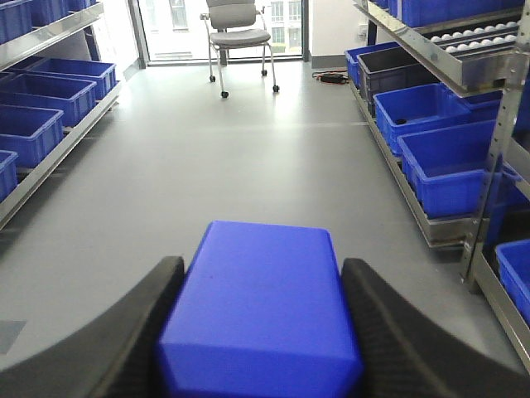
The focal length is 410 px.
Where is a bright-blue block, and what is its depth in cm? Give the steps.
Pixel: (258, 327)
Edge pixels: (174, 309), (347, 310)
Span in pixels = sqrt((347 - 174)^2 + (310 - 309)^2) = 173 px
Actual span ≈ 4.1 cm
Distance = focal length * actual span / span in pixels = 410 * 4.1 / 173 = 9.7 cm
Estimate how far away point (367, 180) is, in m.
2.04
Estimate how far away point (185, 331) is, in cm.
8.9
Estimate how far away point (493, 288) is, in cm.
121.1
